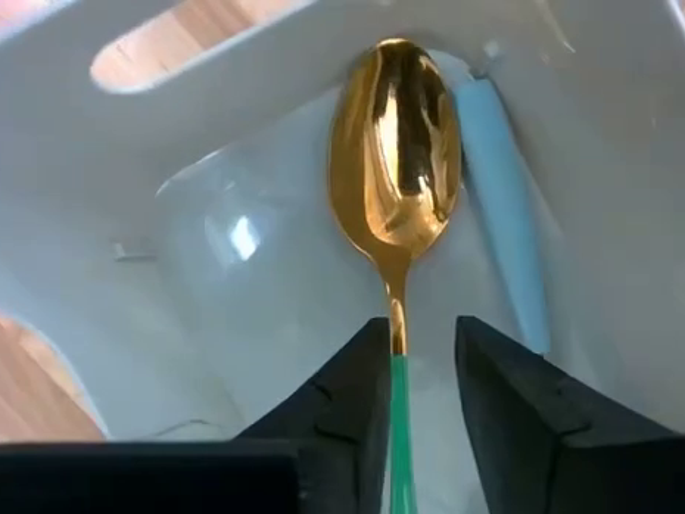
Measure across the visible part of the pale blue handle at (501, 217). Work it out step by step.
Actual size ≈ 1.7 cm
Edge pixels: (482, 222), (532, 210)
Size in the image = √((532 - 482)² + (222 - 210)²) = 51 px
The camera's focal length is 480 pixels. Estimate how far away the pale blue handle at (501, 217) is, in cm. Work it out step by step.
Depth = focal length × actual size / size in the image = 480 × 1.7 / 51 = 16.0 cm
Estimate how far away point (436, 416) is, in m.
0.164
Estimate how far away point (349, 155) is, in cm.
13.9
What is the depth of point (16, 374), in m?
0.163
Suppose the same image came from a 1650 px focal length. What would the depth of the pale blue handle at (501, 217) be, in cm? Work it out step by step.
Depth = focal length × actual size / size in the image = 1650 × 1.7 / 51 = 55.0 cm
